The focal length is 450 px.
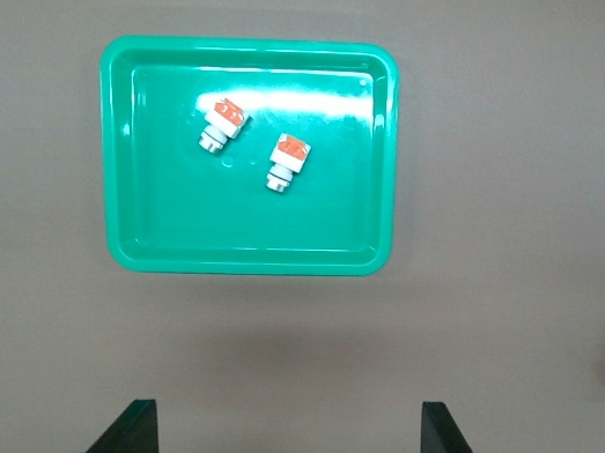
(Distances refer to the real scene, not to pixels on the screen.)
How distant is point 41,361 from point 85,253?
0.526 feet

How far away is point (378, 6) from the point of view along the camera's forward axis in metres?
0.522

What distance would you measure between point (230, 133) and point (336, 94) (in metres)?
0.132

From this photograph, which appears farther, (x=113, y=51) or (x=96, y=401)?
(x=96, y=401)

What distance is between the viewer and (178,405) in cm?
59.8

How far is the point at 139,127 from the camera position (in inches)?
21.32

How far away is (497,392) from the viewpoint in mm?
592

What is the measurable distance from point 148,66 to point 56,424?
0.484 m

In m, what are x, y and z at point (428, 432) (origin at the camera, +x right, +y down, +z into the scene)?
(0.040, 0.065, 0.136)

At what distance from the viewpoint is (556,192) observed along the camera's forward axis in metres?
0.551

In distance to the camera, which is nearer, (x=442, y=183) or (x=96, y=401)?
(x=442, y=183)

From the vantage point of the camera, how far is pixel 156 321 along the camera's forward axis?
580 millimetres

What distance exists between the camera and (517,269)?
0.566m

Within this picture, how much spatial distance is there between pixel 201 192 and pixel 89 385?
0.301 m

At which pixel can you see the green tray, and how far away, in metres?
(144, 191), 0.552 metres

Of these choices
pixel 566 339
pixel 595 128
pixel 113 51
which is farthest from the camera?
pixel 566 339

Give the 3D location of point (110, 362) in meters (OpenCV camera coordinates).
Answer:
(-0.251, 0.179, 0.588)

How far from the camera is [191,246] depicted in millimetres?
562
